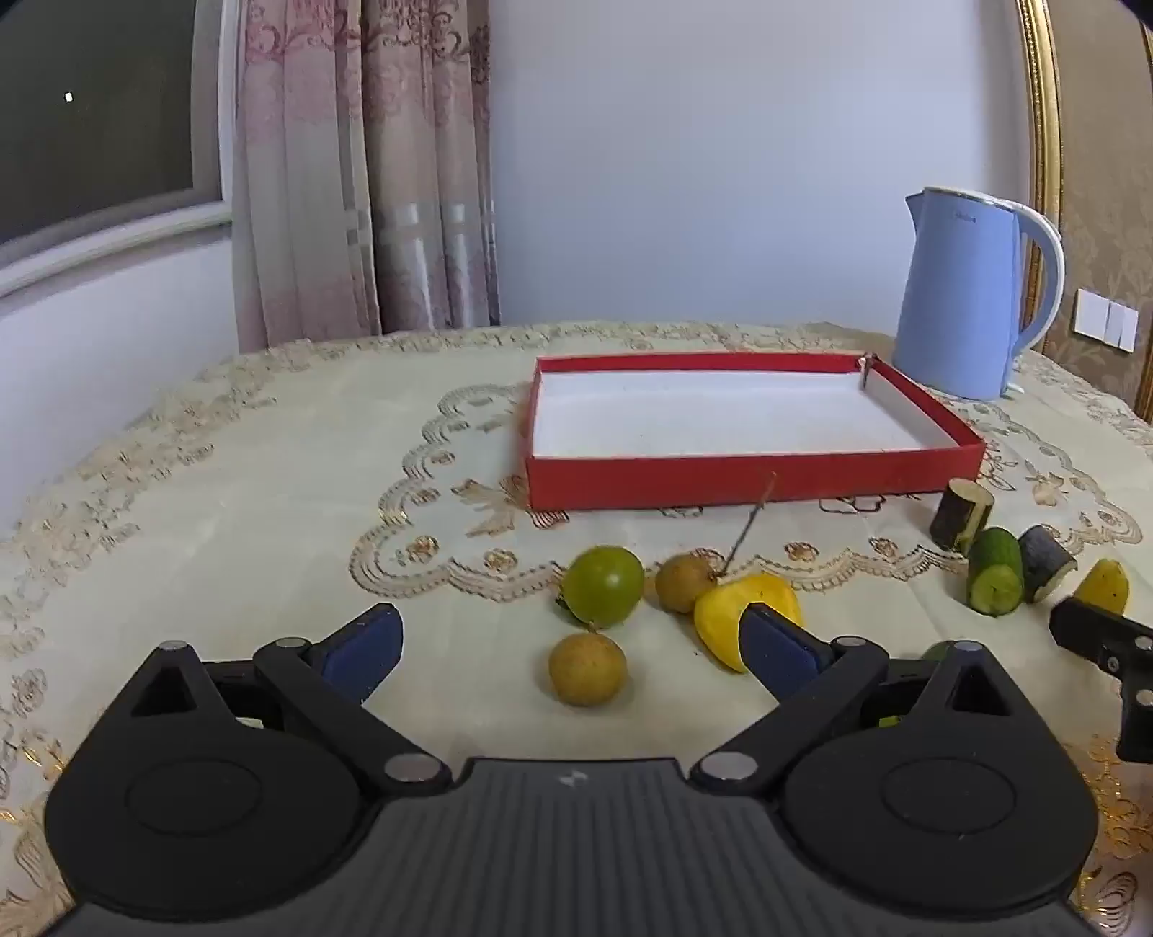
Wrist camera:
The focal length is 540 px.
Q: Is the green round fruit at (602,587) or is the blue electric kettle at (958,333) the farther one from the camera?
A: the blue electric kettle
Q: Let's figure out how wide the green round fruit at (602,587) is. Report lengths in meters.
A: 0.032 meters
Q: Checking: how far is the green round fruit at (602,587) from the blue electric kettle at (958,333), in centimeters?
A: 51.8 centimeters
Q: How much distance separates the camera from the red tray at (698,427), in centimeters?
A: 39.8 centimeters
